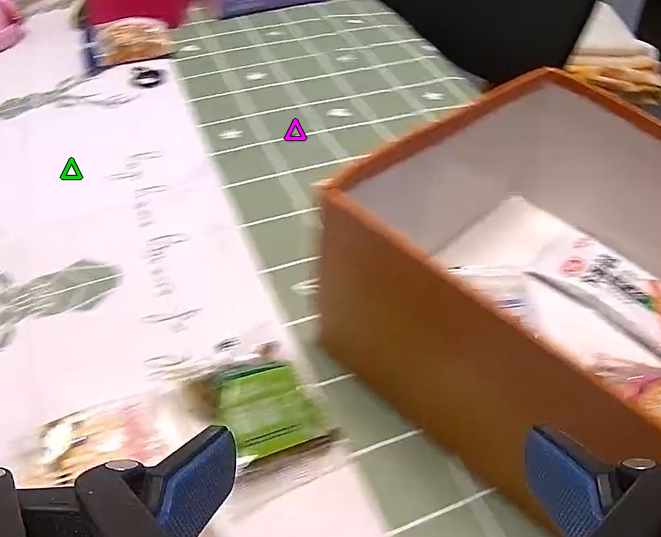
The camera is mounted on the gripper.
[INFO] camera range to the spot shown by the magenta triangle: 0.522 m.
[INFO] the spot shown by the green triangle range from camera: 0.477 m.
